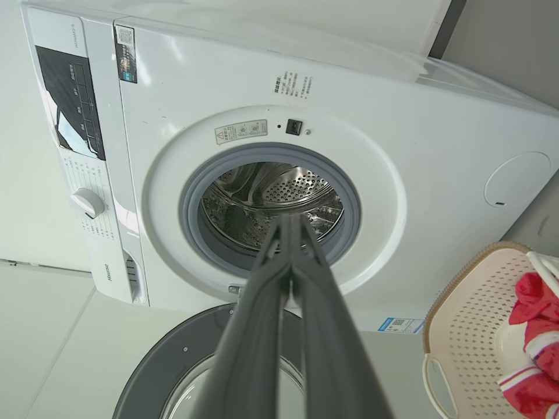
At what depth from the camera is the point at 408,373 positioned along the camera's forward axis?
84.4 cm

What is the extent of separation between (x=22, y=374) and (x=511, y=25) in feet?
6.204

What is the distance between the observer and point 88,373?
1095 mm

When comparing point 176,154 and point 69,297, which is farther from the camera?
point 69,297

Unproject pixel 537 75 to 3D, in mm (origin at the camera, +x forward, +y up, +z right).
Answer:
(550, 273, 525)

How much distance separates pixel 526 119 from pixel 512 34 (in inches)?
14.80

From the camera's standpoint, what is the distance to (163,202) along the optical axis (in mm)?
523

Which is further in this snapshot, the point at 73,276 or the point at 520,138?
the point at 73,276

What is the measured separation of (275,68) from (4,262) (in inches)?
69.53

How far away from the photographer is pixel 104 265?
61.9 centimetres

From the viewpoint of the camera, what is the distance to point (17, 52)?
0.854 m

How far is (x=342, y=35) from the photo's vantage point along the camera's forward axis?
0.846m

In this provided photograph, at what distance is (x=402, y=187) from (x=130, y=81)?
44.1 centimetres

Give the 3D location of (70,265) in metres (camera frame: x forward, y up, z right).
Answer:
(1.411, -0.276, -1.028)

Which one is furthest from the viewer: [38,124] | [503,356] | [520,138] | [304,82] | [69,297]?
[69,297]

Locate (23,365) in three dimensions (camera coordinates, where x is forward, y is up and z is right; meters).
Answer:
(1.081, -0.604, -0.990)

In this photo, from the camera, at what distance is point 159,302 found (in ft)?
2.233

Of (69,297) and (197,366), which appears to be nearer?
(197,366)

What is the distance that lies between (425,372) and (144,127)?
0.644 m

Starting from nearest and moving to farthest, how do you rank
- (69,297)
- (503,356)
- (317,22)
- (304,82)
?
(304,82) → (503,356) → (317,22) → (69,297)

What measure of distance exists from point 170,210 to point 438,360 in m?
0.584

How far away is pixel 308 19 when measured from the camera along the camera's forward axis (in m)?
0.824

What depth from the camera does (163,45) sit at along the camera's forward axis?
0.355 metres
